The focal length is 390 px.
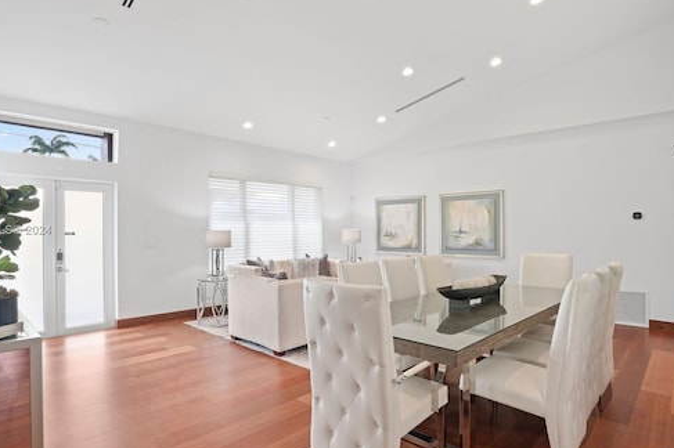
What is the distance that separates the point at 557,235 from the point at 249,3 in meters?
5.17

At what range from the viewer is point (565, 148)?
5.90 metres

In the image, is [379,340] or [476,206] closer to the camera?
[379,340]

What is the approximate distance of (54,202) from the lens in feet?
15.3

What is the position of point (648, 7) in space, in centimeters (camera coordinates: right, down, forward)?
(346, -241, 459)

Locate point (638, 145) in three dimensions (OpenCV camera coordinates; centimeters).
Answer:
(393, -102, 534)

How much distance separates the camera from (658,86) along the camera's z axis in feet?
16.6

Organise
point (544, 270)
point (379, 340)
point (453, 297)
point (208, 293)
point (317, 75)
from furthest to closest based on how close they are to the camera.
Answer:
point (208, 293) > point (317, 75) > point (544, 270) > point (453, 297) > point (379, 340)

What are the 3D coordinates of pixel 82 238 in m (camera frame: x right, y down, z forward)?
(-3.32, 0.19, 4.91)

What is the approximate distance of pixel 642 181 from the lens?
5306mm

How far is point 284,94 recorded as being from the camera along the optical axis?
17.1 feet

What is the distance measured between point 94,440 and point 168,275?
3447 mm

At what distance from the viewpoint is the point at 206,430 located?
2505 millimetres

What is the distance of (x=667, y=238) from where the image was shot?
5.13m

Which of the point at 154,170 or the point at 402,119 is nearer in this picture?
the point at 154,170

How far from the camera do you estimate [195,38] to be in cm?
379

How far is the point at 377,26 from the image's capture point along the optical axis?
13.4 feet

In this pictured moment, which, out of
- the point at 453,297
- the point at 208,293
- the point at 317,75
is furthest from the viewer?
the point at 208,293

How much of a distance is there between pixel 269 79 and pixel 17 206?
353 cm

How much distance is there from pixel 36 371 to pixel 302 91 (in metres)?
4.43

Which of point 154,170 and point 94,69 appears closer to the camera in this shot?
point 94,69

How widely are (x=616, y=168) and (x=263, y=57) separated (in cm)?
485

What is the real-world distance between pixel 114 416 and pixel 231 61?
11.8 ft
